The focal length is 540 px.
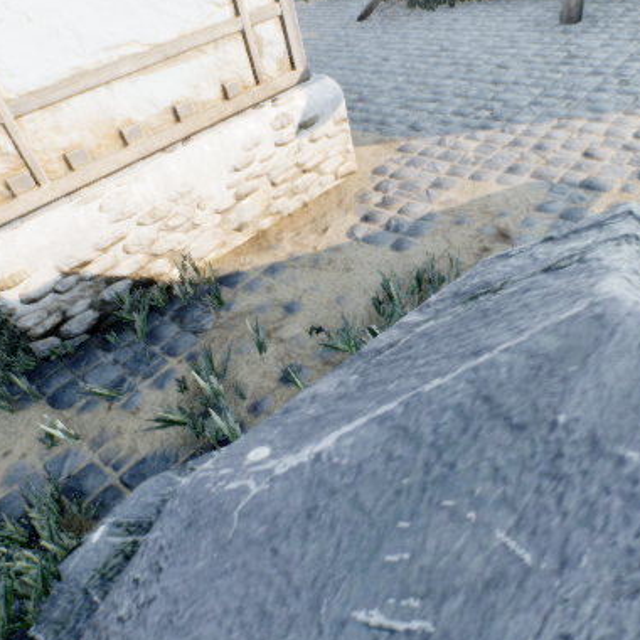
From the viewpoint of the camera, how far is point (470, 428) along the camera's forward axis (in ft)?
4.70

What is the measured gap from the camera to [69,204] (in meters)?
3.89

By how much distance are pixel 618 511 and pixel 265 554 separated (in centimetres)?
97

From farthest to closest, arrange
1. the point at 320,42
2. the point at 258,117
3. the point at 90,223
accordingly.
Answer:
the point at 320,42, the point at 258,117, the point at 90,223

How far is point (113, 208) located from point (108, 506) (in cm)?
211

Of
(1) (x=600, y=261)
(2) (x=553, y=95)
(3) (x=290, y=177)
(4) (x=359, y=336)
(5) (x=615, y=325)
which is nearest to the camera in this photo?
(5) (x=615, y=325)

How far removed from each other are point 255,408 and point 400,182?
2795mm

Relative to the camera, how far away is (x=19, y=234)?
374 centimetres

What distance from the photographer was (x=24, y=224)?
376 centimetres

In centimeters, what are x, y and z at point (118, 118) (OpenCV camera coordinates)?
(-152, -154, 403)

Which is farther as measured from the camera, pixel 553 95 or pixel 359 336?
pixel 553 95

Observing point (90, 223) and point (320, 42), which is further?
point (320, 42)

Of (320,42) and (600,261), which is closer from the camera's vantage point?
(600,261)

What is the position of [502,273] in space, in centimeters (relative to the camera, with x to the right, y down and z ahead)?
(69, -18, 200)

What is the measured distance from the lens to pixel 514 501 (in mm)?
1354

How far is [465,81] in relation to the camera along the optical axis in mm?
6728

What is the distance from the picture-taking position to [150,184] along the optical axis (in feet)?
13.5

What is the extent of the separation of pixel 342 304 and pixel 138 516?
1930mm

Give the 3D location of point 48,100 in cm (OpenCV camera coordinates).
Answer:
(-186, -152, 365)

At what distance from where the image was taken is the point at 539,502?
4.35 feet

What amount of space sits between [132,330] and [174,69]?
2.06m

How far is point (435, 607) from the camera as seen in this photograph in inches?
55.5

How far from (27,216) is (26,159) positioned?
40 cm
